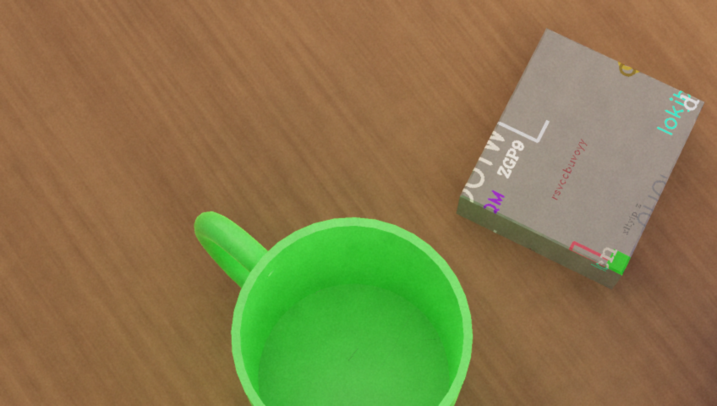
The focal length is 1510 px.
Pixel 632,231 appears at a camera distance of 0.595 meters.
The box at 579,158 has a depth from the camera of 0.603 meters.
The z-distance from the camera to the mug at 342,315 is 0.610 meters.
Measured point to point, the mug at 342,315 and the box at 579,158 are 0.114 meters apart.
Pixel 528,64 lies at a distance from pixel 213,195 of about 0.141 meters.
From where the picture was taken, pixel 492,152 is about 0.604 meters away.
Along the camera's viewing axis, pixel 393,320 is 0.609 meters out.
